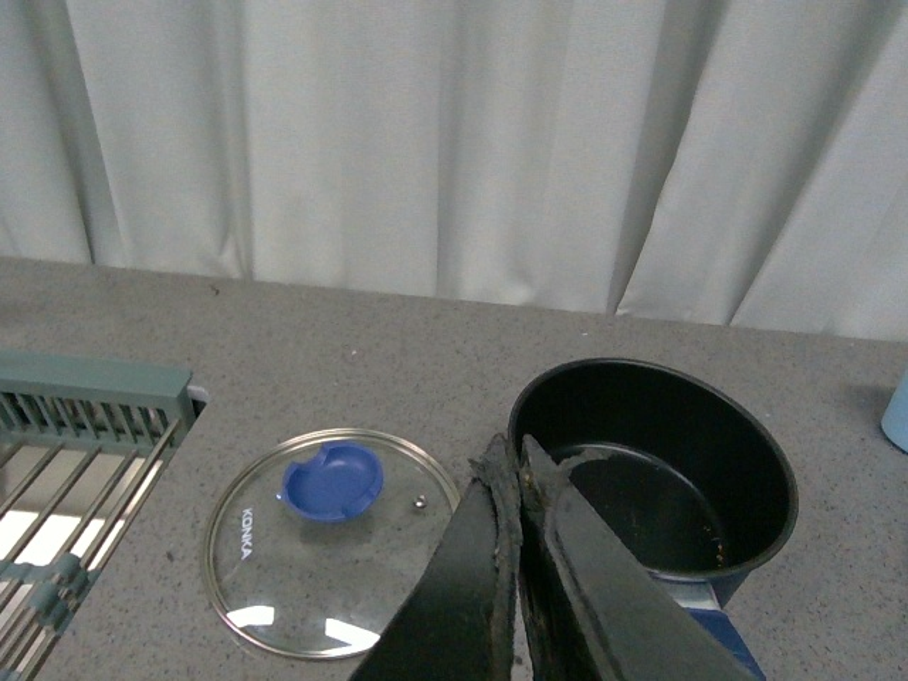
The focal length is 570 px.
**Question:** Compared to 2.9 centimetres, is the blue plate wider? True or false?
**Answer:** true

**Question:** If you measured straight from the dish rack at <92, 429> to the blue plate at <329, 488> with a ruler, what would you get (centimetres)?
**Answer:** 30.1

**Question:** If I'm looking through this camera, how far away is the blue plate (centimetres)?
**Answer:** 35.0

**Question:** The dish rack — depth (centimetres)?
**Answer:** 51.3

